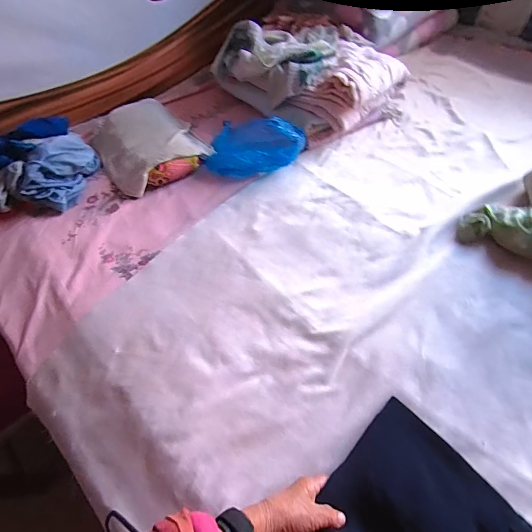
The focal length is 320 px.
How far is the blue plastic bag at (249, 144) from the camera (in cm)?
85.3
